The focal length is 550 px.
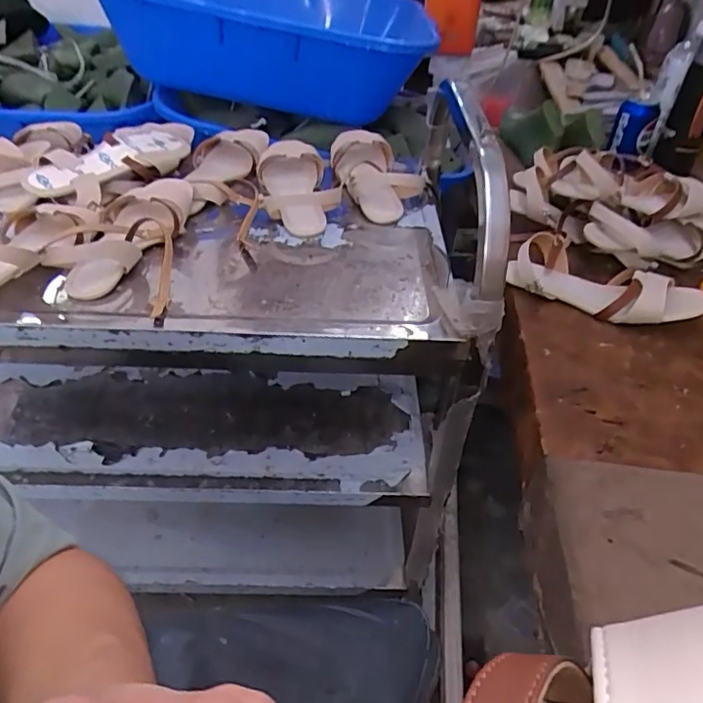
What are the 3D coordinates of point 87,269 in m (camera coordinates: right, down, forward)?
(-0.284, -0.088, 0.592)

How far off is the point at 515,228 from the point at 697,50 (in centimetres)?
48.8

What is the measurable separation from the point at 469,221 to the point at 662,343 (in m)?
1.518

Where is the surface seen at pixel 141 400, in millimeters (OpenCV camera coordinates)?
(-337, 79, 880)

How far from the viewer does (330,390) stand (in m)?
0.878

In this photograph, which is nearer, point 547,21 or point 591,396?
point 591,396

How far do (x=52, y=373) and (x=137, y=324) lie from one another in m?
0.409

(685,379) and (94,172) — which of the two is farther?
(94,172)

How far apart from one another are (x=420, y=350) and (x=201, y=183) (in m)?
0.401

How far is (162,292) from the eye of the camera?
58.8 centimetres

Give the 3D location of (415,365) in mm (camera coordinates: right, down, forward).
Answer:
(68, 15, 588)

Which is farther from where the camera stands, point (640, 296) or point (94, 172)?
point (94, 172)

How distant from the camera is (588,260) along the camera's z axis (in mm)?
781

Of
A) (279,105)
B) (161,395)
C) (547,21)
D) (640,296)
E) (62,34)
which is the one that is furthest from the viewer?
(547,21)

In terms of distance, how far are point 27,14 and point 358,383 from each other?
4.017ft

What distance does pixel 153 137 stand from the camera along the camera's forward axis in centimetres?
79.4

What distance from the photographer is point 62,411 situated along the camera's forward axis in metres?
0.836

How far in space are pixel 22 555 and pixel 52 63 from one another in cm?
123.7

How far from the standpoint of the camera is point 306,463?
0.776m

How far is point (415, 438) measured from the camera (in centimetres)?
80.6

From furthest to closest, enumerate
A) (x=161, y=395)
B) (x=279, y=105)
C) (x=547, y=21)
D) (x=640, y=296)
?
(x=547, y=21), (x=279, y=105), (x=161, y=395), (x=640, y=296)

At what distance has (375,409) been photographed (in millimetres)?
849

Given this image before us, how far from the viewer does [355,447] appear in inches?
31.18
